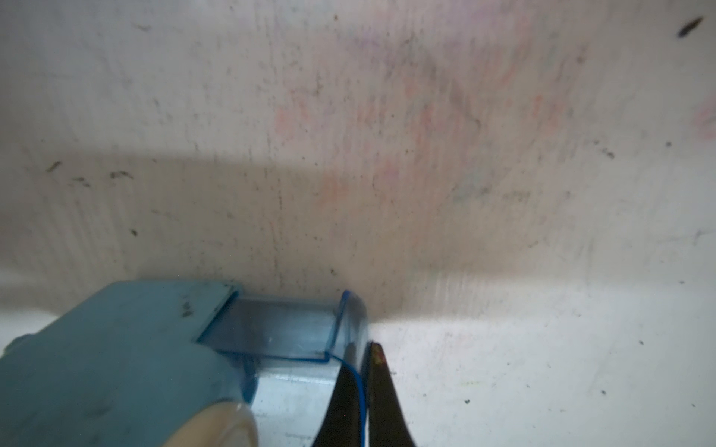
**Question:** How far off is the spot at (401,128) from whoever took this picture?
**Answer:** 8.2 cm

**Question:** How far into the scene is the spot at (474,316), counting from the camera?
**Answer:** 10.8 cm

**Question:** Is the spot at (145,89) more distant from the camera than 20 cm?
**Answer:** no

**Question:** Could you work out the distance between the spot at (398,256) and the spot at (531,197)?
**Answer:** 5.2 cm

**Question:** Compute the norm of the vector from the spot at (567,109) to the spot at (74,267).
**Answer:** 18.4 cm

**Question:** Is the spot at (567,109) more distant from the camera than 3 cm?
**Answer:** yes

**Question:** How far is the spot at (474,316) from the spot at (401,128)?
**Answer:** 8.0 cm

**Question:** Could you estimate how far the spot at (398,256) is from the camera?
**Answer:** 9.7 cm

